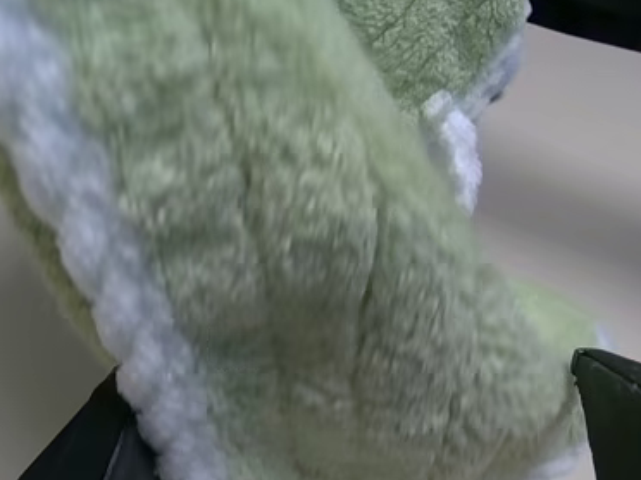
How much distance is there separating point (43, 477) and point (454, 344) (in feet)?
0.20

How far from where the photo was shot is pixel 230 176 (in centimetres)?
8.9

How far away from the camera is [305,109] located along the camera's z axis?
91mm

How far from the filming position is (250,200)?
0.09 meters

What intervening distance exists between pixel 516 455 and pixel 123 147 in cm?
8.6

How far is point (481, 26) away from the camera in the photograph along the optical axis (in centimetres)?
15.8

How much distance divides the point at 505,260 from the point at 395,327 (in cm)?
19.4

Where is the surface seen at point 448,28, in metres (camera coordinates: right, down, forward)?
(0.029, -0.047, 0.157)

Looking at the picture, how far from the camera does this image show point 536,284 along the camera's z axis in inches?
10.56

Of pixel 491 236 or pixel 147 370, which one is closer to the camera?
pixel 147 370

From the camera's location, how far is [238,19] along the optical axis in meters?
0.09

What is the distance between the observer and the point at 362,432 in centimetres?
10.9

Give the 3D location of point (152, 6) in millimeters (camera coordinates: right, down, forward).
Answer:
(-20, -28, 85)

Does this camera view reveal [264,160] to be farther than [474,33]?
No

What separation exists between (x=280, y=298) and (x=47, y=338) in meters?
0.13

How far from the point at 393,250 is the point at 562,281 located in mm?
199

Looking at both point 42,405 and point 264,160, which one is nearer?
point 264,160

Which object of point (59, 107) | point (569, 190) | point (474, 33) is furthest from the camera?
point (569, 190)

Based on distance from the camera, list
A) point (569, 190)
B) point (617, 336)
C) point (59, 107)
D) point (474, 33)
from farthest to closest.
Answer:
1. point (569, 190)
2. point (617, 336)
3. point (474, 33)
4. point (59, 107)

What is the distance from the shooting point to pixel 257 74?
0.09m

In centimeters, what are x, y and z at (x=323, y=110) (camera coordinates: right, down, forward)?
(0.0, -1.7, 9.2)

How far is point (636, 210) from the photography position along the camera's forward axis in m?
0.34
